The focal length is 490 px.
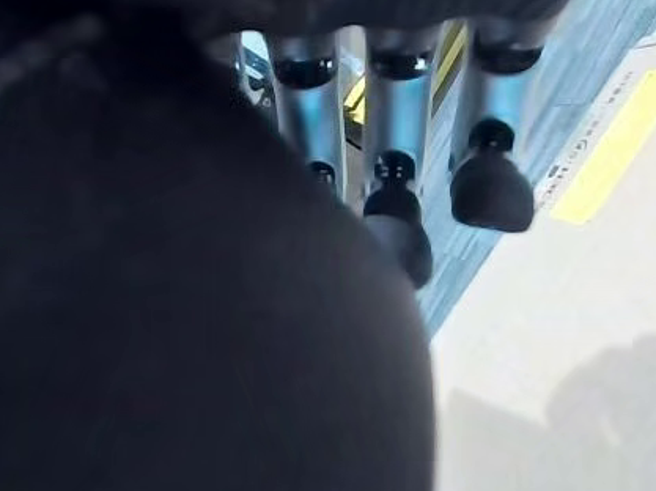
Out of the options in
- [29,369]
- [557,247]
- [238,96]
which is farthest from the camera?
[557,247]

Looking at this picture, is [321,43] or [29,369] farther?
[321,43]

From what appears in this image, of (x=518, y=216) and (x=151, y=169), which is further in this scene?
(x=518, y=216)

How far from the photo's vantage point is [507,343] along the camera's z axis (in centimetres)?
33.4

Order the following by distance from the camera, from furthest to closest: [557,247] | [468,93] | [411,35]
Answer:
[557,247] → [468,93] → [411,35]

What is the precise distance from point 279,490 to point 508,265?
0.347m

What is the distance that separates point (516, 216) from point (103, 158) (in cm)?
9.1

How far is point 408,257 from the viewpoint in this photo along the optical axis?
0.372 feet

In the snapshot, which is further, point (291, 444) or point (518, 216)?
point (518, 216)

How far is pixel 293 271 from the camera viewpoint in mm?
61

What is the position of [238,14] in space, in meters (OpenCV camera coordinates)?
(-0.012, -0.031, 0.066)

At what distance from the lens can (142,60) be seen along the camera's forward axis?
0.058m

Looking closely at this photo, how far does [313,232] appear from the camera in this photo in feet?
0.210

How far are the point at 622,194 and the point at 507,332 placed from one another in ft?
0.365

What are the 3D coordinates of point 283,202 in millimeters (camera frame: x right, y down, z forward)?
(-6, -5, 63)

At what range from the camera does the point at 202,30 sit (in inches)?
2.52

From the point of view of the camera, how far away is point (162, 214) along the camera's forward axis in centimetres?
5.4

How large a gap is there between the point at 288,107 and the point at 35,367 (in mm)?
92

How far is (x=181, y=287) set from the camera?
0.174 feet

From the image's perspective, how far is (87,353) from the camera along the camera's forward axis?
1.83 inches

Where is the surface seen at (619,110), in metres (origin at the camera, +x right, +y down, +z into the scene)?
(0.200, -0.092, 0.354)

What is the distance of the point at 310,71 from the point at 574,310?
0.252 m

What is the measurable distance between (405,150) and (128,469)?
103mm
